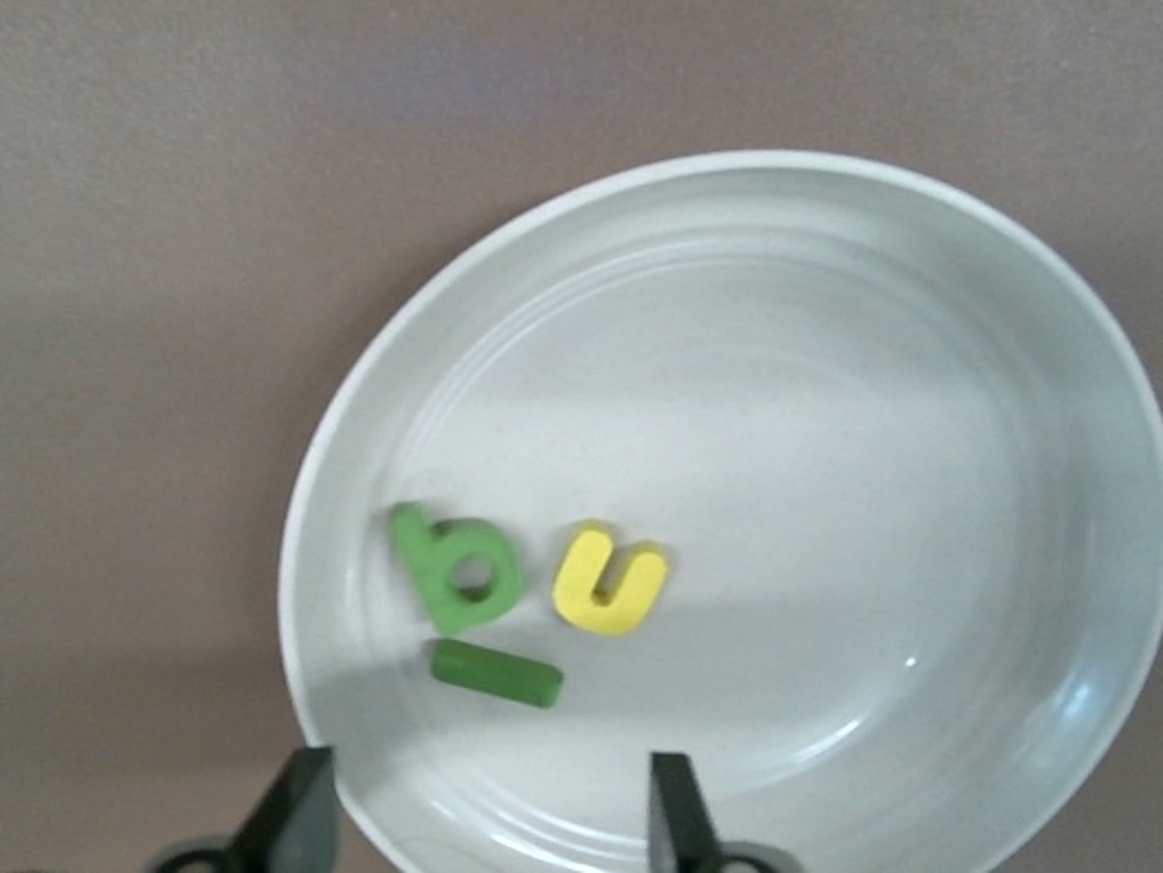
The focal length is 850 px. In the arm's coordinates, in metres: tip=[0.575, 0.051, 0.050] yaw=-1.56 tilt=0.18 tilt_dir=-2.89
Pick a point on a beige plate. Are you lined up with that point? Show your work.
Beige plate: pixel (942, 284)
Going straight down, the gripper lands at: (498, 675)
Error right in the image ≈ 0.095 m
Error up in the image ≈ 0.092 m
Image right, in the arm's axes = (cos(yaw), sin(yaw)) = (cos(-1.56), sin(-1.56)) = (0.011, -1.000)
Image up, in the arm's axes = (-sin(yaw), cos(yaw)) = (1.000, 0.011)
Move = error right * image right + error up * image up = 0.095 * (0.011, -1.000) + 0.092 * (1.000, 0.011) = (0.093, -0.094) m
Target = tip + move = (0.575, 0.051) + (0.093, -0.094) = (0.668, -0.043) m
Length of the move = sqrt(0.093^2 + (-0.094)^2) = 0.132 m
Lined up (within 0.02 m)? 0.132 >= 0.02, so no
